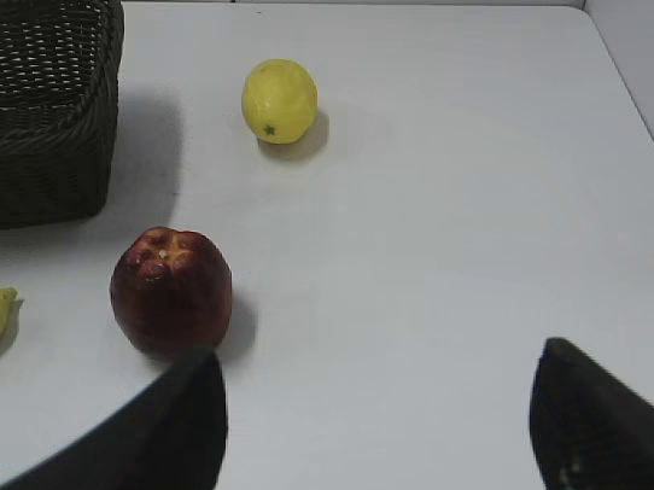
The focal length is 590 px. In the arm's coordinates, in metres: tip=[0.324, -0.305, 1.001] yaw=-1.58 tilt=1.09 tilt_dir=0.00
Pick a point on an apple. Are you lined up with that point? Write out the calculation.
Apple: pixel (171, 291)
Where the gripper would land, going straight down: below the image
Offset right in the image ~ -0.113 m
Offset up in the image ~ 0.137 m
Image right, in the arm's axes = (cos(yaw), sin(yaw)) = (cos(-1.58), sin(-1.58)) = (-0.009, -1.000)
Image up, in the arm's axes = (-sin(yaw), cos(yaw)) = (1.000, -0.009)
Move = offset right * image right + offset up * image up = -0.113 * (-0.009, -1.000) + 0.137 * (1.000, -0.009) = (0.138, 0.112) m
Goal = tip + move = (0.324, -0.305) + (0.138, 0.112) = (0.462, -0.193) m
Length of the move = sqrt(0.138**2 + 0.112**2) = 0.178 m
Lined up (within 0.02 m)? 0.178 >= 0.02, so no
